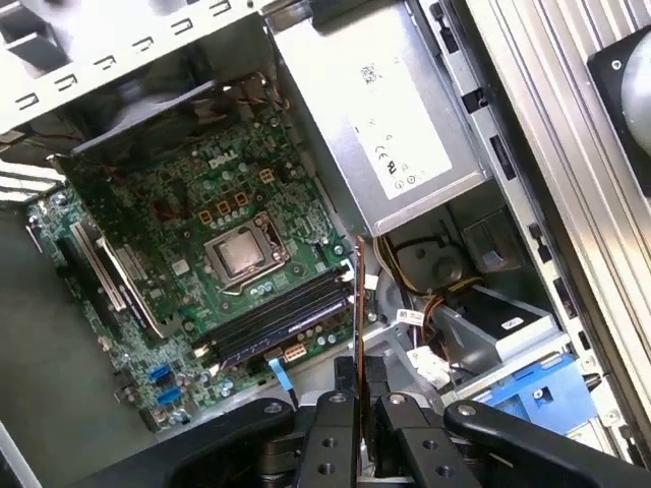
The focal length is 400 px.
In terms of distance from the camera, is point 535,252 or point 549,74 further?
point 549,74

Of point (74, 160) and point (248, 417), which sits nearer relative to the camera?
point (248, 417)

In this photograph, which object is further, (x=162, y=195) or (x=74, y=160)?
(x=162, y=195)

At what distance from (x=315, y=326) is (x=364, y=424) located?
9.40 inches

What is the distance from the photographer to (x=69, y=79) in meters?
0.205

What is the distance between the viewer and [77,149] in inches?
8.77

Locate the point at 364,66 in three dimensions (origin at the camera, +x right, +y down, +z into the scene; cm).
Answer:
(2.2, -10.4, 22.9)

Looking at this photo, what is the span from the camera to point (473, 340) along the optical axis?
28.9cm

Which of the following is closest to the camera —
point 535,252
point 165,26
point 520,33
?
point 165,26

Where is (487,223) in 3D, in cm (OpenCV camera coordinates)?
(9.8, -1.5, 24.2)

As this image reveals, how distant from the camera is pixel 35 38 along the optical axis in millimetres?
324

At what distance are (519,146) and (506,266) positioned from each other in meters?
0.071

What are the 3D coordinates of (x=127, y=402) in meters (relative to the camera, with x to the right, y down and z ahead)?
(-0.185, 0.143, 0.371)

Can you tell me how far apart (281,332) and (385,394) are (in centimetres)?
25.0

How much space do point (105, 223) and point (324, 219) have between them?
183 mm

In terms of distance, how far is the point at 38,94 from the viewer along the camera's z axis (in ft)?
0.673

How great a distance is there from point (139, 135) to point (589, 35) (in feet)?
1.397

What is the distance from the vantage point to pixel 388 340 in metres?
0.394

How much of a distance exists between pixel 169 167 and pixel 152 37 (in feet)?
0.565

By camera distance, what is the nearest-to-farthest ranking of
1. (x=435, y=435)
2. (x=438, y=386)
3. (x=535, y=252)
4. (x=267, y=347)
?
(x=435, y=435)
(x=535, y=252)
(x=438, y=386)
(x=267, y=347)

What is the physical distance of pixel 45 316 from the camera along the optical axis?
32.9 cm

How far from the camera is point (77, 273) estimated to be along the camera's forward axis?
36.4 centimetres

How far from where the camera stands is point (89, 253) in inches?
13.91
